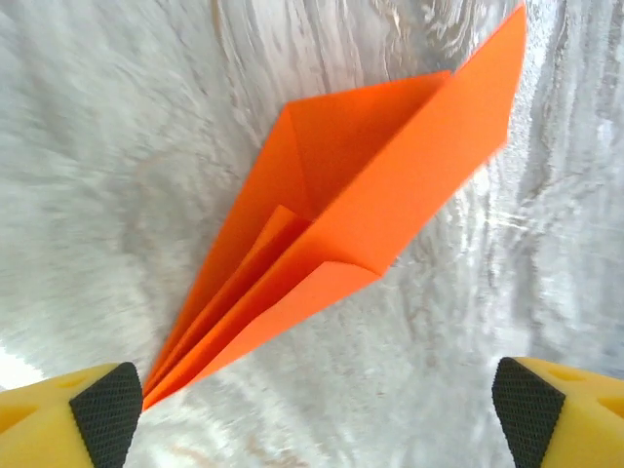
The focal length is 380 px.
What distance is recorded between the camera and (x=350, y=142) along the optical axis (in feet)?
0.555

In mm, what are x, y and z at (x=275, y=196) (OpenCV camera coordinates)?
(-15, -15, 155)

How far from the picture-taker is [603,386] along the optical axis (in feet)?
0.238

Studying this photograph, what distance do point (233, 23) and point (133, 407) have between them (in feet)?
0.399

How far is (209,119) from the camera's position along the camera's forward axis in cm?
13.3

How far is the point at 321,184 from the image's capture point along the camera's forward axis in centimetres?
16.6

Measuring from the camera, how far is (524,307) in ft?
1.098

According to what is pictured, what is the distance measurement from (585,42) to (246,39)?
286 millimetres

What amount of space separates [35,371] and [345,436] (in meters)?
0.168

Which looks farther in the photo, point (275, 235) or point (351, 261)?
point (351, 261)

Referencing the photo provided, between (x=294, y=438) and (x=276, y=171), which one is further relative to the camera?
(x=294, y=438)

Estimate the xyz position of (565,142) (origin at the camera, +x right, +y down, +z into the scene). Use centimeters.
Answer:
(20.4, -7.4, 30.6)

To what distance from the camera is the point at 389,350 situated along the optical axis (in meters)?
0.230

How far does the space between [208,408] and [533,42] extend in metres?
0.285

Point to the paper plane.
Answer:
[341, 234]

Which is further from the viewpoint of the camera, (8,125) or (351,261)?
(351,261)

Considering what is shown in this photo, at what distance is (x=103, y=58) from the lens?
11.1 cm

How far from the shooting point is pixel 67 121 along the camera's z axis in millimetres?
109
